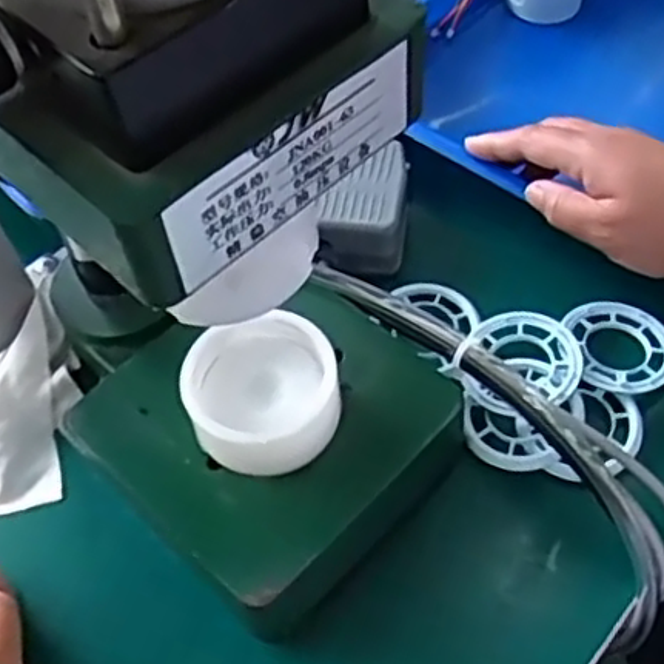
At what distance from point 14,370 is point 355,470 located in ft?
0.570

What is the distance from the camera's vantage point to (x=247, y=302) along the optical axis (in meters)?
0.289

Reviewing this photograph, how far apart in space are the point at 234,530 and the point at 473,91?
1.487 feet

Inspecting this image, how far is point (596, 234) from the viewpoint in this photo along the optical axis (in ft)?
1.410

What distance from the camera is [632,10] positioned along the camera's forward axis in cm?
67.4

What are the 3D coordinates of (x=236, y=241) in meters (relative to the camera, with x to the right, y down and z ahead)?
(-0.023, -0.022, 0.222)

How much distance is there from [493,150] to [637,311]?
111mm

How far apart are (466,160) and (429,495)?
0.600ft

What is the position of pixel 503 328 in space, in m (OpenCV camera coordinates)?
(0.084, -0.002, 0.449)

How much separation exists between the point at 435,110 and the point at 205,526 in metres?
0.456

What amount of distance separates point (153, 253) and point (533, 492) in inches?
10.53

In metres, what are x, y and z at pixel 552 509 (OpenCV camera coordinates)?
(0.100, 0.080, 0.418)

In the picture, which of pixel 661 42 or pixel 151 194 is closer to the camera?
pixel 151 194

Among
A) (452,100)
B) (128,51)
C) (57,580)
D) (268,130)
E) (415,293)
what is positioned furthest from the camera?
(452,100)

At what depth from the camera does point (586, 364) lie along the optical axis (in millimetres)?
435

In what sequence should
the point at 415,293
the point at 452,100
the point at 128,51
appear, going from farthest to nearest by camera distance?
the point at 452,100 > the point at 415,293 > the point at 128,51

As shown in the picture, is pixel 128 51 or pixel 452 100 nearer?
pixel 128 51

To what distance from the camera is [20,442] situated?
438mm

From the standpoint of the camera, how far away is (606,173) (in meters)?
0.420

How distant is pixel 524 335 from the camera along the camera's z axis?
44.4cm

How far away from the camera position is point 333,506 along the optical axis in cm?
37.2

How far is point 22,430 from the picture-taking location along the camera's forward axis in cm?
44.0

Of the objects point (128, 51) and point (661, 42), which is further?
point (661, 42)
